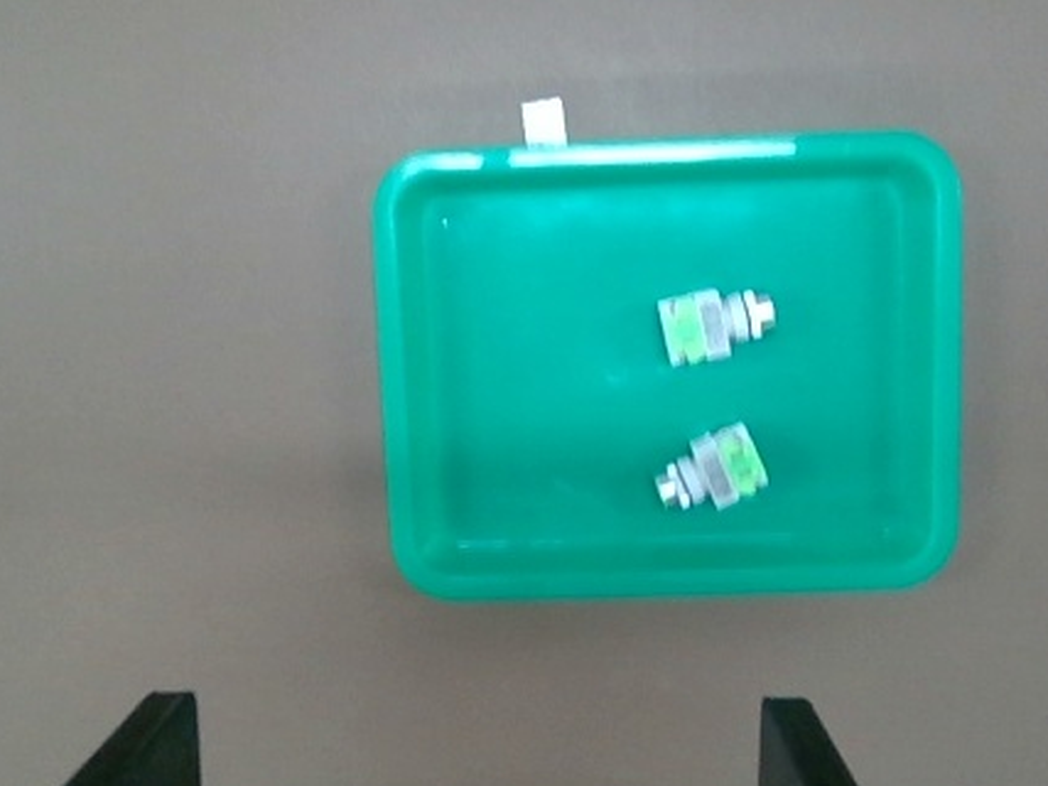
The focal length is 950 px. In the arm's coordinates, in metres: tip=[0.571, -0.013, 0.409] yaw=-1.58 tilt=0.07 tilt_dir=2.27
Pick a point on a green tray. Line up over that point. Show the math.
Green tray: at (538, 408)
Spot straight below the gripper: (560, 369)
Error right in the picture: about -0.014 m
Error up in the picture: about -0.024 m
Picture right, in the arm's axes = (cos(yaw), sin(yaw)) = (cos(-1.58), sin(-1.58)) = (-0.009, -1.000)
Picture up, in the arm's axes = (-sin(yaw), cos(yaw)) = (1.000, -0.009)
Move = error right * picture right + error up * picture up = -0.014 * (-0.009, -1.000) + (-0.024) * (1.000, -0.009) = (-0.024, 0.014) m
New position = tip + move = (0.571, -0.013) + (-0.024, 0.014) = (0.547, 0.001) m
Distance to move = sqrt((-0.024)^2 + 0.014^2) = 0.028 m
Lined up before moving (within 0.02 m)? 0.028 >= 0.02, so no
